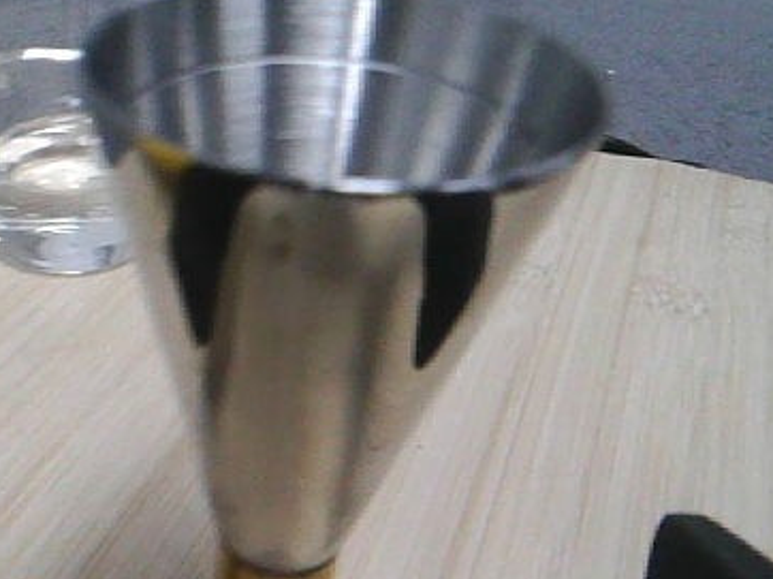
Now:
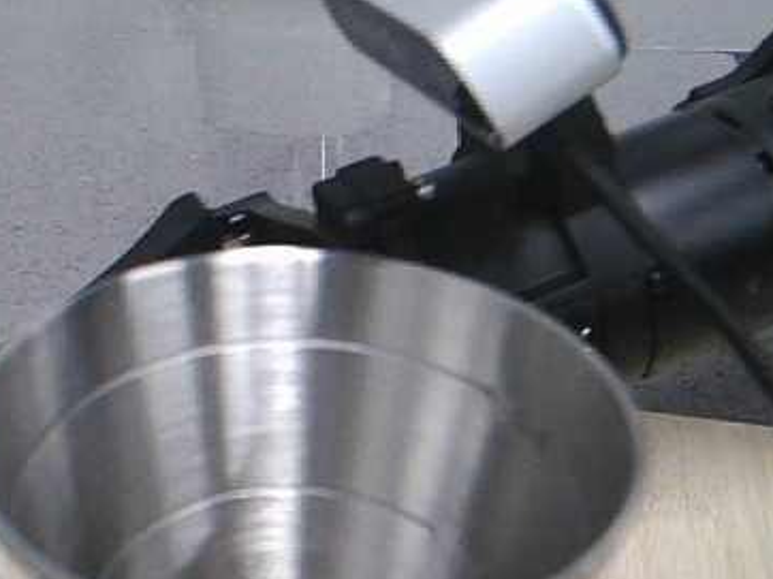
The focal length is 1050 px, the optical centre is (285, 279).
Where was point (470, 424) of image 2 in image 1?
moved
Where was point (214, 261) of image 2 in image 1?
moved
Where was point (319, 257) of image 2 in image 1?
moved
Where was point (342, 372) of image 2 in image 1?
moved
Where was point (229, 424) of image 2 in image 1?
moved
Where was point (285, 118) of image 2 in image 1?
out of view
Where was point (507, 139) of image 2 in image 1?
moved
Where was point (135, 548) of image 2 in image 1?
moved
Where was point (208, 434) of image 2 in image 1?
moved
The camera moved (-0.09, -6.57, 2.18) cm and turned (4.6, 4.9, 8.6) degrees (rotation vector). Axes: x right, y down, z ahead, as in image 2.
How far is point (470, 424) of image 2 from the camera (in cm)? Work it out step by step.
Match in image 1: it moved, so can't triangulate
Depth by eye ≈ 9.2 cm
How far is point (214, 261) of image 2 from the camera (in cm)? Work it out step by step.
Match in image 1: it moved, so can't triangulate
Depth by eye ≈ 9.2 cm
